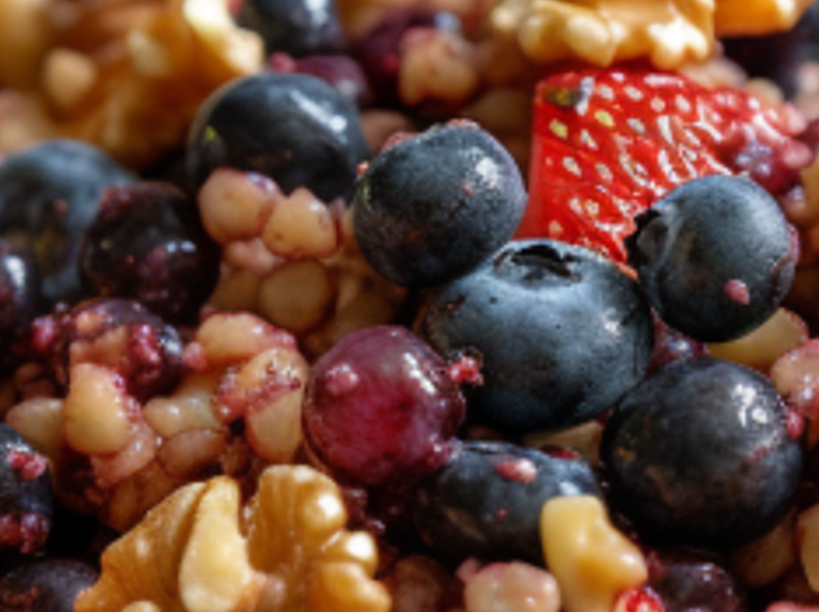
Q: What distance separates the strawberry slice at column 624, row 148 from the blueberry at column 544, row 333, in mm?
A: 23
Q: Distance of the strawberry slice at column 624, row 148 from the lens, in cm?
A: 24.7
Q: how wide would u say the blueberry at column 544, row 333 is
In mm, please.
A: 16
